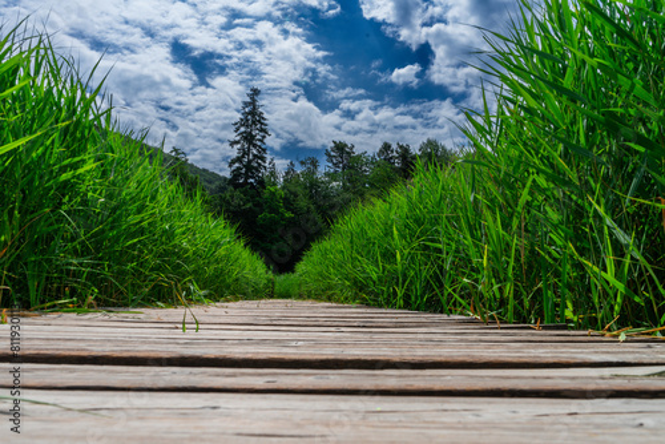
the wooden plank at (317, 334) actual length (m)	1.200
